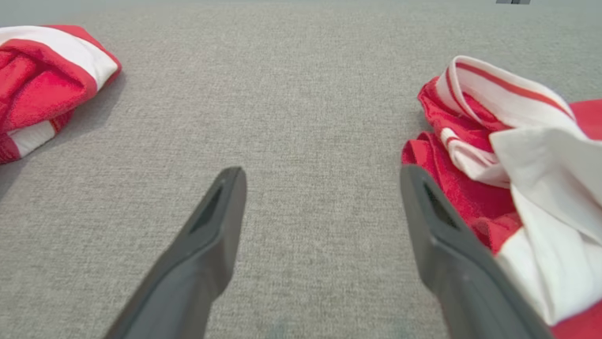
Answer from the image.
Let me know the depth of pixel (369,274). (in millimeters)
169
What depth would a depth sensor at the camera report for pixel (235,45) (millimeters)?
316
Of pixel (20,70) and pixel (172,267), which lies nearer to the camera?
pixel (172,267)
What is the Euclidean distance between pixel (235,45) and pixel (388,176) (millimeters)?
185
